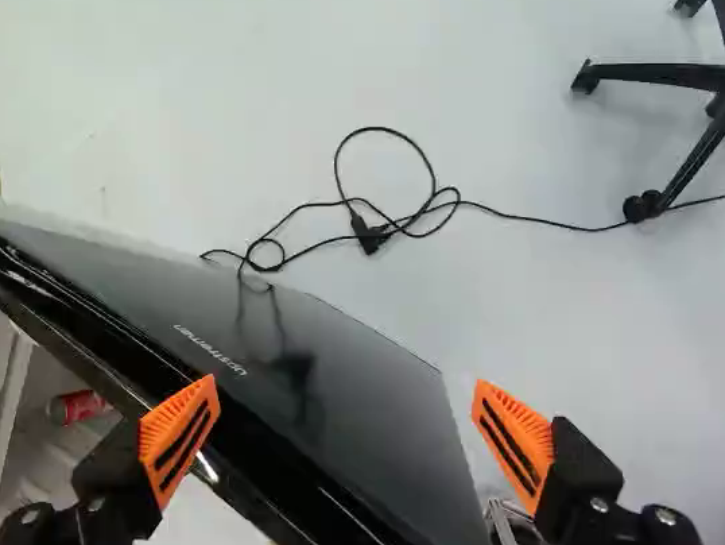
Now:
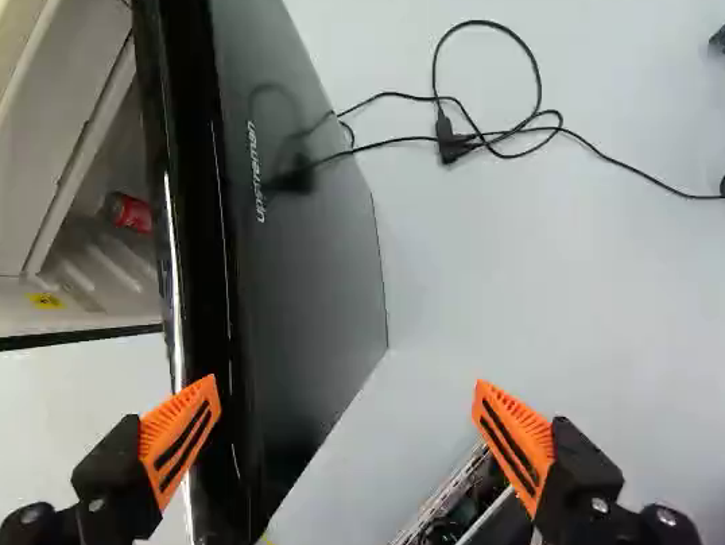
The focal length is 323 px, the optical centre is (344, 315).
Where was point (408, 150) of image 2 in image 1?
[334, 250]
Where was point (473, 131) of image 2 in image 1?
[386, 221]
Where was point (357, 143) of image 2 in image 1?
[288, 254]
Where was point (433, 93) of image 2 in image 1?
[342, 197]
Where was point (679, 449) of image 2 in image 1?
[675, 472]
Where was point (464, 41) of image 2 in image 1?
[356, 148]
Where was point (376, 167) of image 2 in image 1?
[311, 272]
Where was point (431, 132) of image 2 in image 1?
[350, 230]
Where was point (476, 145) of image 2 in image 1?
[392, 232]
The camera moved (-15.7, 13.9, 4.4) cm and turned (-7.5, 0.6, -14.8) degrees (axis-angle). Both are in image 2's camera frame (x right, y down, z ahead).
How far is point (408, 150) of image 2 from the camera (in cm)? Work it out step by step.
Same point in image 1: (334, 250)
Lens distortion: small
Corrected for the turn = (334, 250) rotated by (7.5, -0.6, 14.8) degrees = (353, 204)
Disparity in x = 353 - 408 = -55 px
Pixels from centre = 353 - 344 = 9 px
Depth = (focal length × move right - pixels from centre × move ahead) / disparity = (323 × (-15.7) - 9 × 4.4) / (-55) = (-5071.1 - 39.6) / (-55) = -5110.7 / (-55) = 92.9 cm
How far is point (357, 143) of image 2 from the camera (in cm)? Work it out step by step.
Same point in image 1: (288, 254)
Lens distortion: small
Corrected for the turn = (288, 254) rotated by (7.5, -0.6, 14.8) degrees = (306, 196)
Disparity in y = 196 - 143 = 53 px
Pixels from centre = 196 - 315 = -119 px
Depth = (focal length × move down - pixels from centre × move ahead) / disparity = (323 × 13.9 - (-119) × 4.4) / 53 = (4489.7 - (-523.6)) / 53 = 5013.3 / 53 = 94.6 cm
